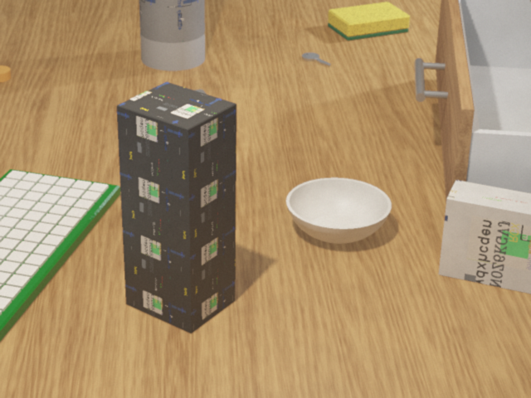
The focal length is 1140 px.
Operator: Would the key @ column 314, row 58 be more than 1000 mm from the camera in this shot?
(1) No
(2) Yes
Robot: 2
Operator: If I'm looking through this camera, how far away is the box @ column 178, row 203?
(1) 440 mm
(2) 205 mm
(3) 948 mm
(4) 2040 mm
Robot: 3
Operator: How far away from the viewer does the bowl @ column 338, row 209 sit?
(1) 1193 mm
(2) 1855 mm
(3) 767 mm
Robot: 1
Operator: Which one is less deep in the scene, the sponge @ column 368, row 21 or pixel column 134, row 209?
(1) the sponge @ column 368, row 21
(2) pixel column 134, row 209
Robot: 2
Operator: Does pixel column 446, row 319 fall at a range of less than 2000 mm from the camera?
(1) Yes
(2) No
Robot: 1
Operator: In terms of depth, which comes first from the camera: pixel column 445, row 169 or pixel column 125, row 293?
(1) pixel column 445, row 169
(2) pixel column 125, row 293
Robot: 2
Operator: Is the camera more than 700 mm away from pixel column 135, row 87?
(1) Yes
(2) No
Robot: 1
